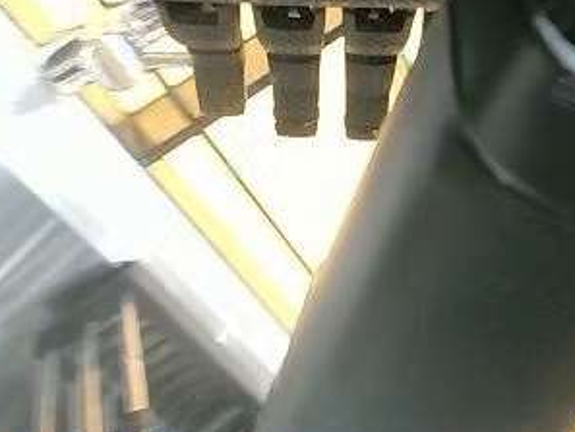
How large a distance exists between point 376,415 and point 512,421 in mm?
17

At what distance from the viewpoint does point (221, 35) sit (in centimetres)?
12.5

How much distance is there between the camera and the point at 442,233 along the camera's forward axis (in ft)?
0.204

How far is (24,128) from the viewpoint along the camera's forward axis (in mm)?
364

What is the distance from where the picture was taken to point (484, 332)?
0.064 meters

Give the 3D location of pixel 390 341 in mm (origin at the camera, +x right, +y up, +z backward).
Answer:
(12, -15, -70)

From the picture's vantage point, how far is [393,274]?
6.7 cm

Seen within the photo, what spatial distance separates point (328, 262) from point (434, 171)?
23mm

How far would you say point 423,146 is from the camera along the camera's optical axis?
0.204 feet

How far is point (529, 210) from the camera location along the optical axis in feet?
0.188

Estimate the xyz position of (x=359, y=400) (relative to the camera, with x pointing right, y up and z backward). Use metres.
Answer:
(0.009, -0.023, -0.075)

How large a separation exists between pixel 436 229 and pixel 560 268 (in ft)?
0.044

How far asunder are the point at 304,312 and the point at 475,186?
3.6 centimetres

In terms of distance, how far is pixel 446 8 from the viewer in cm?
6.2

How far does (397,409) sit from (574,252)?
3.0cm

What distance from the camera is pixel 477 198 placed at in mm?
59

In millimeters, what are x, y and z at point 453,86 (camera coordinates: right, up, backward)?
(17, 14, -59)
